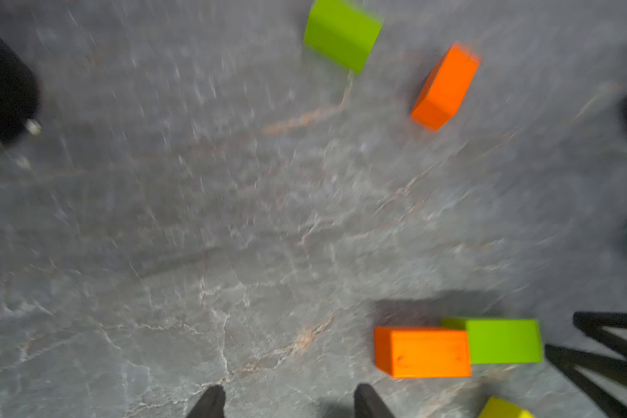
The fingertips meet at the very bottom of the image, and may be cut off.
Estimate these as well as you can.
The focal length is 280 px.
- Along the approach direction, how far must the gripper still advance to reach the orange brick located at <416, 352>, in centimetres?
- about 8.0 centimetres
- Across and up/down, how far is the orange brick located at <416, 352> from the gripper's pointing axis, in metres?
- right by 0.093 metres; down by 0.064 metres
